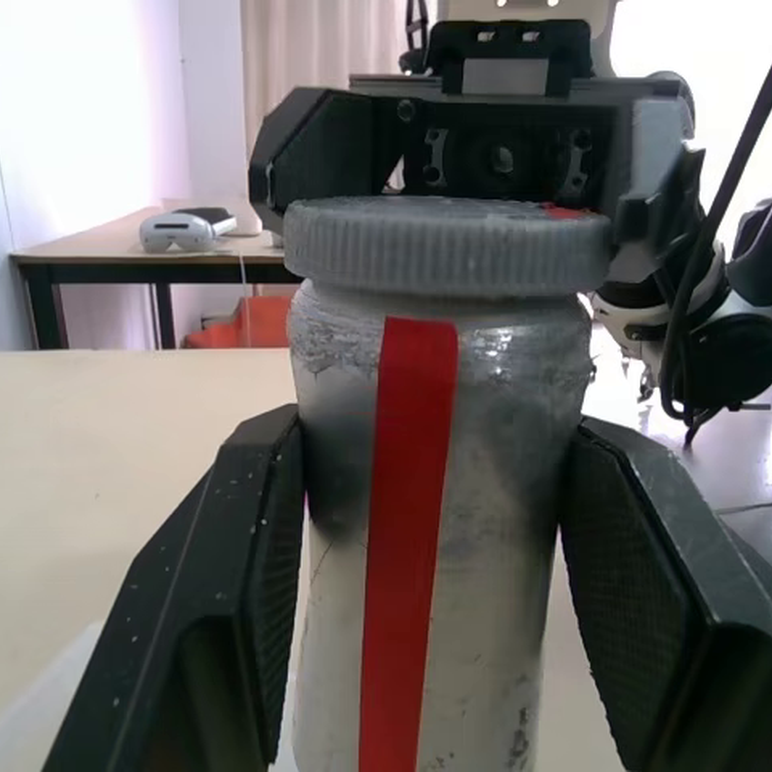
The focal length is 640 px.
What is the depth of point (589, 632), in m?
0.084
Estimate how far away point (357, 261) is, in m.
0.076
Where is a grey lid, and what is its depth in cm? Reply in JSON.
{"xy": [460, 248], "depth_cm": 7.3}
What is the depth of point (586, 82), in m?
0.143
